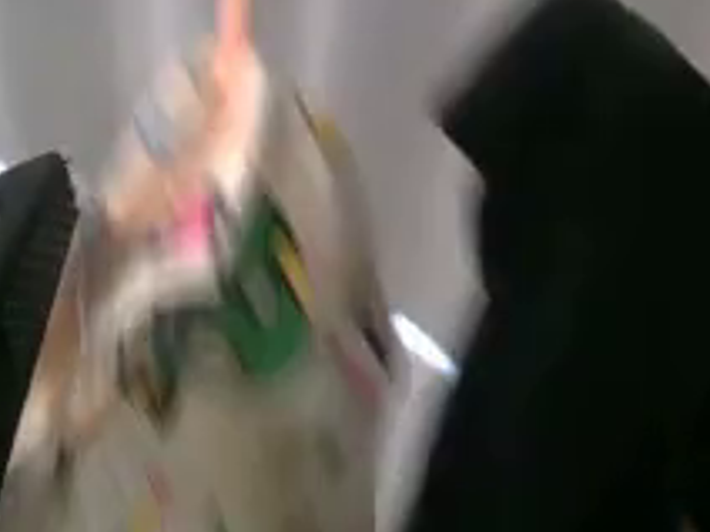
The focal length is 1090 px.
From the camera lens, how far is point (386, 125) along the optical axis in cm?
113.5

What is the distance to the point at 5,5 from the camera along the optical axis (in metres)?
1.222

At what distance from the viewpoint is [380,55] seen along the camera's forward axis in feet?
3.494

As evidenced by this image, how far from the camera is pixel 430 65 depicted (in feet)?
3.429

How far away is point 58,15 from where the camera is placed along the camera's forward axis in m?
1.223

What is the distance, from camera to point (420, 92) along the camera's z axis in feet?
3.528

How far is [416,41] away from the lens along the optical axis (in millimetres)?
1038
